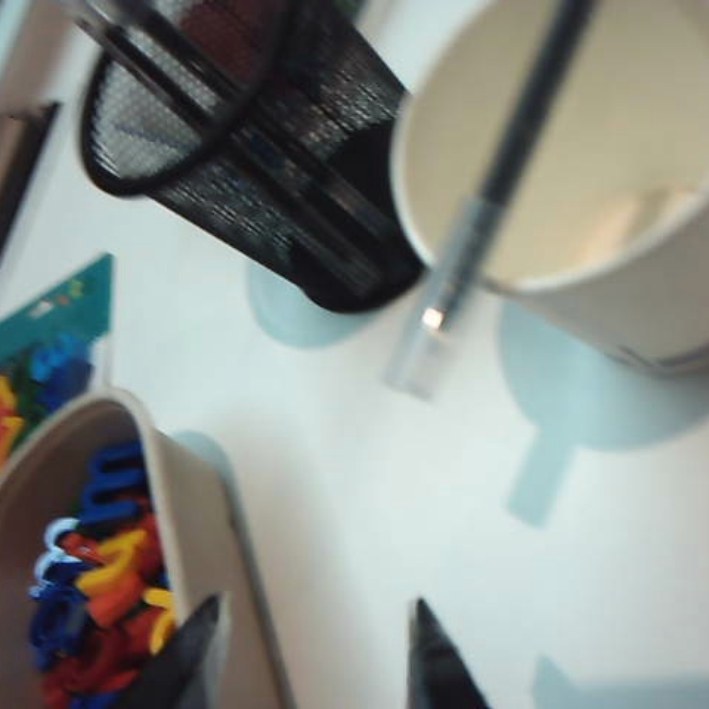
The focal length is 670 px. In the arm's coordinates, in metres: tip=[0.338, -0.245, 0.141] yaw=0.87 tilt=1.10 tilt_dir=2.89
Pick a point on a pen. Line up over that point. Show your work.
Pen: at (486, 206)
Going straight down, the gripper lands at: (614, 649)
Offset right in the picture ≈ 0.024 m, after correcting for the viewing angle (in raw pixels, the point is left of the landing spot)
Offset up in the picture ≈ 0.067 m
Picture right, in the arm's axes = (cos(yaw), sin(yaw)) = (cos(0.87), sin(0.87)) = (0.645, 0.764)
Picture up, in the arm's axes = (-sin(yaw), cos(yaw)) = (-0.764, 0.645)
Move = offset right × picture right + offset up × picture up = 0.024 × (0.645, 0.764) + 0.067 × (-0.764, 0.645) = (-0.036, 0.062) m
Goal = tip + move = (0.338, -0.245) + (-0.036, 0.062) = (0.302, -0.183) m
Distance to move = √((-0.036)² + 0.062²) = 0.072 m
Lined up to begin with (within 0.02 m)? 0.072 ≥ 0.02, so no
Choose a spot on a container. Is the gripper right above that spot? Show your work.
Container: at (242, 142)
Going straight down, the gripper lands at: (614, 649)
Offset right in the picture ≈ -0.043 m
Offset up in the picture ≈ 0.116 m
Picture right, in the arm's axes = (cos(yaw), sin(yaw)) = (cos(0.87), sin(0.87)) = (0.645, 0.764)
Picture up, in the arm's axes = (-sin(yaw), cos(yaw)) = (-0.764, 0.645)
Move = offset right × picture right + offset up × picture up = -0.043 × (0.645, 0.764) + 0.116 × (-0.764, 0.645) = (-0.116, 0.042) m
Goal = tip + move = (0.338, -0.245) + (-0.116, 0.042) = (0.222, -0.203) m
Distance to move = √((-0.116)² + 0.042²) = 0.123 m
Lined up (within 0.02 m)? 0.123 ≥ 0.02, so no
